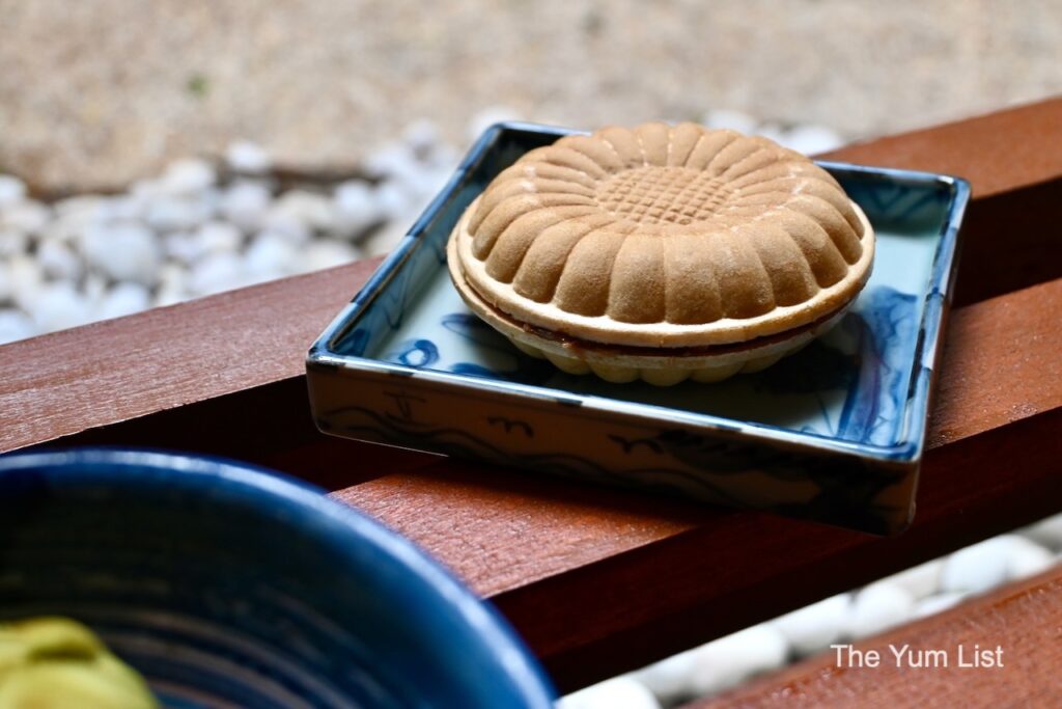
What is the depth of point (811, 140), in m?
0.92
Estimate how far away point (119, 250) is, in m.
0.73
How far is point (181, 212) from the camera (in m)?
0.78
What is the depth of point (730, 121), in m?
0.94
